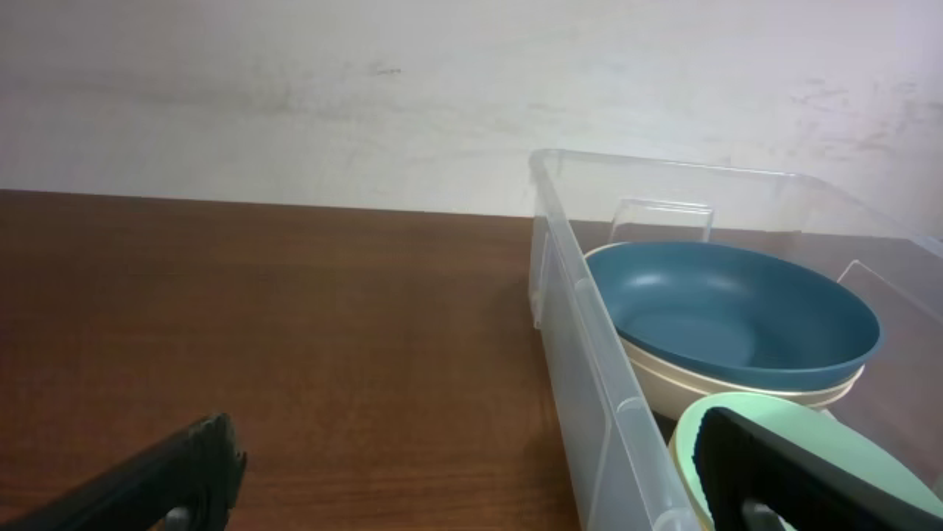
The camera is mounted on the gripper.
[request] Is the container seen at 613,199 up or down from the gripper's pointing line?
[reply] down
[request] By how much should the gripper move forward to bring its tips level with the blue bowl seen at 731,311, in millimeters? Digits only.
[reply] 286
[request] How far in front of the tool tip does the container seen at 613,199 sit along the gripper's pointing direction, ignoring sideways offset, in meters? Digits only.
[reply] 0.373
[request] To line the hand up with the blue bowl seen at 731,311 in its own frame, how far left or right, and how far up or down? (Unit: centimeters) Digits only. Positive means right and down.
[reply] [22.5, 14.7]
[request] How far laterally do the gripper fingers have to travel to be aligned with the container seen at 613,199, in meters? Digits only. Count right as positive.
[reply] 0.134
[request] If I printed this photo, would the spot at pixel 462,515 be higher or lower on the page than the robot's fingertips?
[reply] lower
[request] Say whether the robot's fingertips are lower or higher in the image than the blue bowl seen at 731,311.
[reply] lower
